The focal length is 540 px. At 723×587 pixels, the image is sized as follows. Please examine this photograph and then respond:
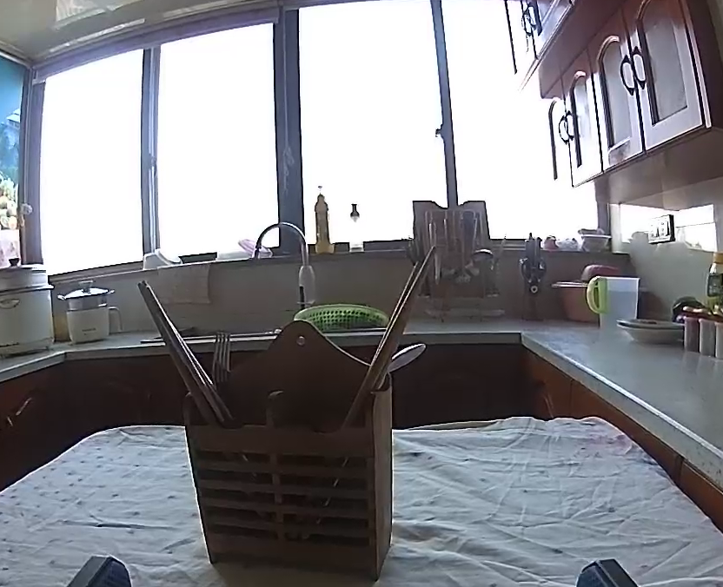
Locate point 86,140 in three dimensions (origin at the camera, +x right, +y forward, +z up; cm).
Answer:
(-133.0, 233.8, 82.2)

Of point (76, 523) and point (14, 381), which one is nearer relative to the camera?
point (76, 523)

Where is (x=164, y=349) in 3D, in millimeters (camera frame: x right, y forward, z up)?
(-590, 1528, -153)

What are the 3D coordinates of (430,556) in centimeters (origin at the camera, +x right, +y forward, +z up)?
(5.6, 38.3, -20.5)

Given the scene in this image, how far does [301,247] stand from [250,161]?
21.77 inches

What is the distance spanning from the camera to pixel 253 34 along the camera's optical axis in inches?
89.95

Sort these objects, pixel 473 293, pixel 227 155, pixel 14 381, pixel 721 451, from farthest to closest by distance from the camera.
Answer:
pixel 227 155 > pixel 473 293 > pixel 14 381 > pixel 721 451

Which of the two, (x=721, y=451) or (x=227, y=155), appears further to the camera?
(x=227, y=155)

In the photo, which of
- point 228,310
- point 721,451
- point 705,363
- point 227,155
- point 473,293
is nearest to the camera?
point 721,451

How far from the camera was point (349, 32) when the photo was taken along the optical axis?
2256mm

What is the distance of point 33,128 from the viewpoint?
229.8 centimetres

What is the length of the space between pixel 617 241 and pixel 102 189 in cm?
234.2

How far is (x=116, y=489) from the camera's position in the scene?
0.538 m

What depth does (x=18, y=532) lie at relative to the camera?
1.365 feet

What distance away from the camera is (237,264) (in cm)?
207.9

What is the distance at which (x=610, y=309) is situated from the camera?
1.413 m

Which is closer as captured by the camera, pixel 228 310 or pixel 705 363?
pixel 705 363

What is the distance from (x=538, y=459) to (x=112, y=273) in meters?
2.195

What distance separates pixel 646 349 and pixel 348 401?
93.8 cm

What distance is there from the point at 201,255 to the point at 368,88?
1033 mm

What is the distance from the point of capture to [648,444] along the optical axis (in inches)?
23.99

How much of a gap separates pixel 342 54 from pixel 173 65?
2.634ft

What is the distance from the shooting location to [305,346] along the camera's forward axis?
42.9 cm
